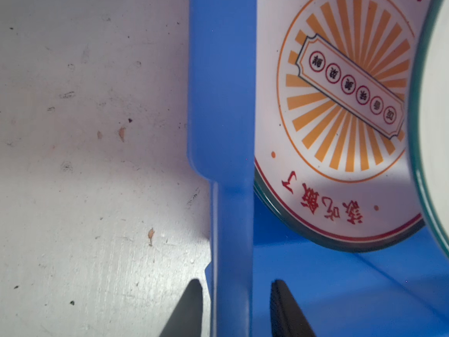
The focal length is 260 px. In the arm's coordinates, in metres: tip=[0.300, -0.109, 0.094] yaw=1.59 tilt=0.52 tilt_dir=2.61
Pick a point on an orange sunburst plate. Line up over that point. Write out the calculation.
Orange sunburst plate: pixel (341, 89)
Going straight down, the gripper lands at: (233, 299)
Offset right in the image ≈ 0.094 m
Offset up in the image ≈ 0.086 m
Image right, in the arm's axes = (cos(yaw), sin(yaw)) = (cos(1.59), sin(1.59)) = (-0.019, 1.000)
Image up, in the arm's axes = (-sin(yaw), cos(yaw)) = (-1.000, -0.019)
Move = offset right * image right + offset up * image up = 0.094 * (-0.019, 1.000) + 0.086 * (-1.000, -0.019) = (-0.088, 0.092) m
New position = tip + move = (0.300, -0.109) + (-0.088, 0.092) = (0.212, -0.017) m
Distance to move = sqrt((-0.088)^2 + 0.092^2) = 0.127 m
Already lined up (within 0.02 m)? 0.127 >= 0.02, so no
